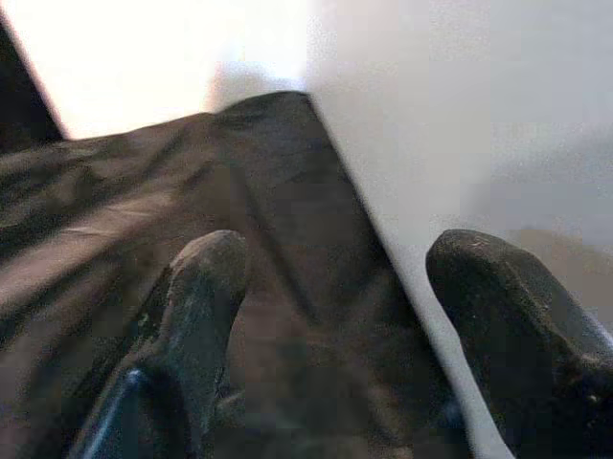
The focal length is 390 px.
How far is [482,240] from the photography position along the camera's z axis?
8.5cm

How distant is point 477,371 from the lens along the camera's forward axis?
0.257 feet

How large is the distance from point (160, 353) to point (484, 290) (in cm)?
6.0

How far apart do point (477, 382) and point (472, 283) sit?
0.065ft

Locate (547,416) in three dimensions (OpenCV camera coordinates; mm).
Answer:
(37, 30, 61)

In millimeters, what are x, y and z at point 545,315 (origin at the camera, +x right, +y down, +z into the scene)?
(38, 14, 62)

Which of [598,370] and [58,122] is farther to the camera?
[58,122]

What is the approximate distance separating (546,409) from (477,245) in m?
0.034

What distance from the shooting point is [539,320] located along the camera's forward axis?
62 millimetres

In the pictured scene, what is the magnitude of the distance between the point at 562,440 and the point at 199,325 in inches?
2.38

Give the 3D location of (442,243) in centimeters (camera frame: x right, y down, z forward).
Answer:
(3.3, 0.4, 9.7)

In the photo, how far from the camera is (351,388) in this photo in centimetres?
19.9

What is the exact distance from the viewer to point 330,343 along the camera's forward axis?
0.218 metres

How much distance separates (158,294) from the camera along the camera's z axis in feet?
0.224

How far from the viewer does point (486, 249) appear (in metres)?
0.080

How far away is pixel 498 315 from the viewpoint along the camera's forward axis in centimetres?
7.2

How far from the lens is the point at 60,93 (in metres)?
0.361

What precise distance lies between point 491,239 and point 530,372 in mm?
30

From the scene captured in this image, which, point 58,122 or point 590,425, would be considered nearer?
point 590,425

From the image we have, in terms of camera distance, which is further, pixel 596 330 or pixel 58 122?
pixel 58 122
